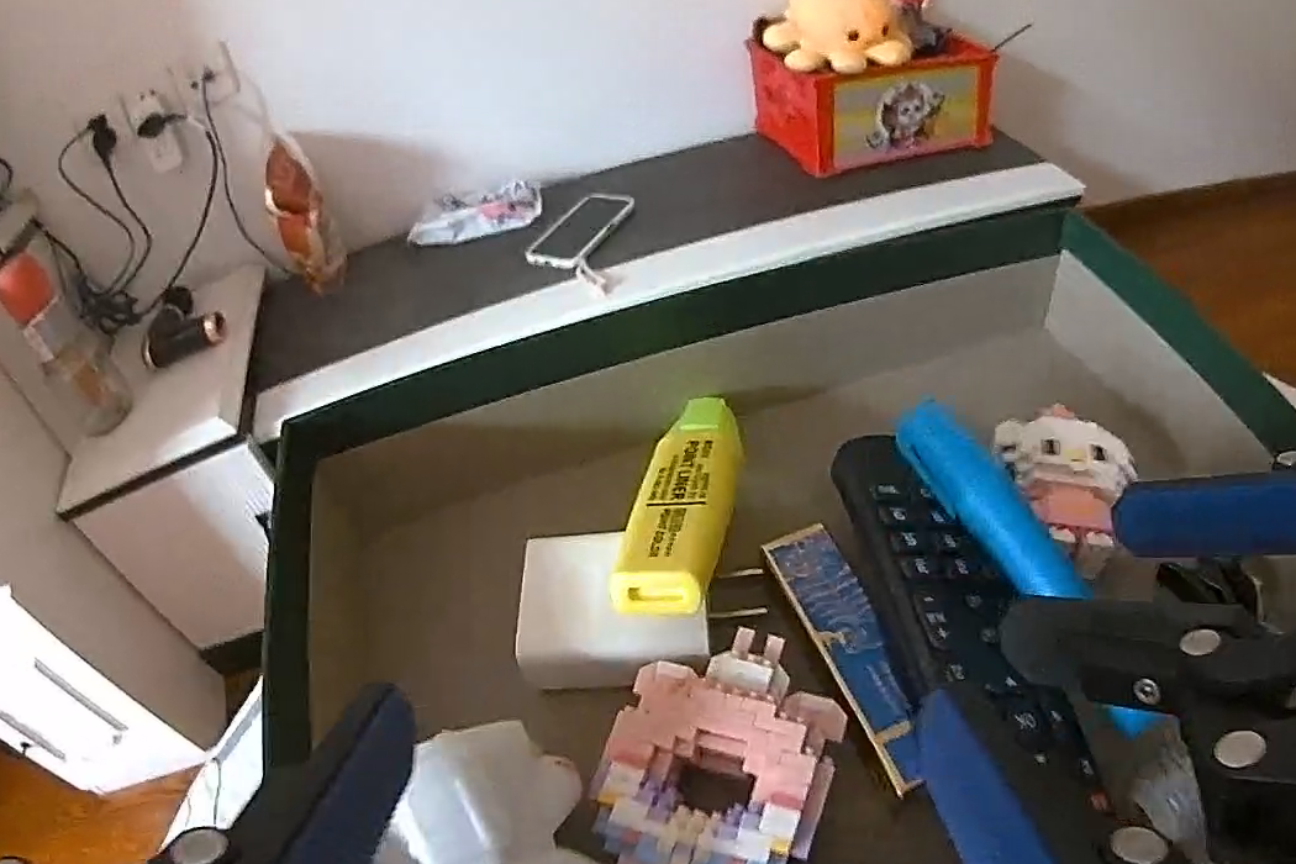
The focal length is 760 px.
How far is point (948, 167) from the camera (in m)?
0.970
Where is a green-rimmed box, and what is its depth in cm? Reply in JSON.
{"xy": [415, 490], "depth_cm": 23.1}
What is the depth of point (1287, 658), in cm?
8.1
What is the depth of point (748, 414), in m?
0.251
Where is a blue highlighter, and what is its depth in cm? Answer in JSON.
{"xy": [963, 473], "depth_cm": 18.8}
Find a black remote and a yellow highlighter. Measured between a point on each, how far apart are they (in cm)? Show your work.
Black remote: pixel (936, 590), depth ~ 17.6 cm
Yellow highlighter: pixel (681, 512), depth ~ 18.1 cm
Gap across the image ~ 6.5 cm
Depth gap = 18.1 - 17.6 = 0.5 cm
Straight-line distance = sqrt(gap across the image**2 + depth gap**2) = sqrt(6.5**2 + 0.5**2) = 6.5 cm
